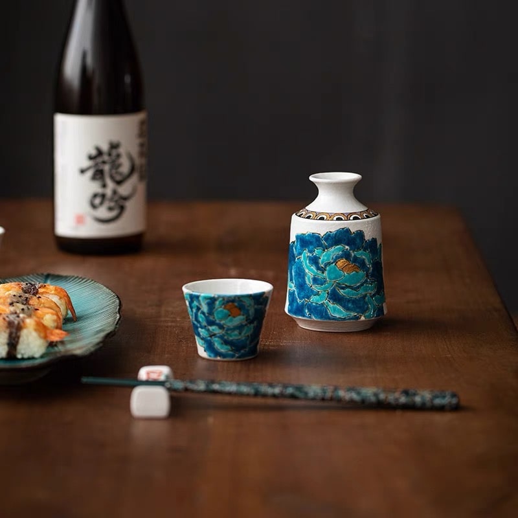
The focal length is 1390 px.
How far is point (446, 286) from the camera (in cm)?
108.7
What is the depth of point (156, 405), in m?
0.770
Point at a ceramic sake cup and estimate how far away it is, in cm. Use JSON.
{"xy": [227, 316], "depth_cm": 84.4}
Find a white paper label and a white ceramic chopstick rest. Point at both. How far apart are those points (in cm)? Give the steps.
White paper label: pixel (100, 175), depth ≈ 116.7 cm
White ceramic chopstick rest: pixel (151, 394), depth ≈ 76.9 cm
Difference across the image ≈ 16.3 cm
Depth difference = 116.7 - 76.9 = 39.8 cm
Straight-line distance = √(difference across the image² + depth difference²) = √(16.3² + 39.8²) = 43.0 cm
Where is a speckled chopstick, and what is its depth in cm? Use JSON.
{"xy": [304, 392], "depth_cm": 78.8}
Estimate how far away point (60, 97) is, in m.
1.197
